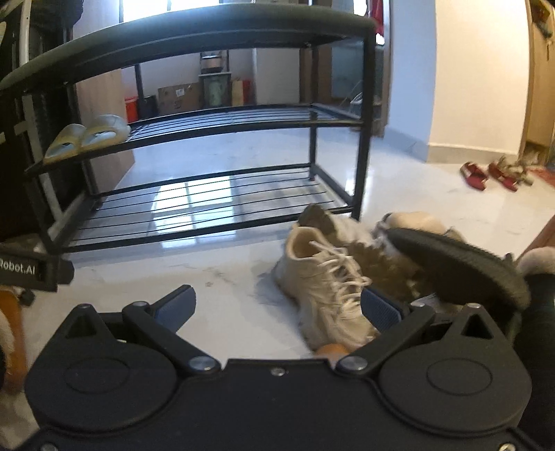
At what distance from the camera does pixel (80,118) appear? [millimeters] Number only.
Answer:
584
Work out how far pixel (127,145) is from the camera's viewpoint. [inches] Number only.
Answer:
15
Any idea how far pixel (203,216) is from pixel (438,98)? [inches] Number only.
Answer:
43
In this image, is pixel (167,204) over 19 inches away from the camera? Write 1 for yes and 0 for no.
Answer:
1
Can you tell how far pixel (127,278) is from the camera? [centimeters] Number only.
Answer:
47
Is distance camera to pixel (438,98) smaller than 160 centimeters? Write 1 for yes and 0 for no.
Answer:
1
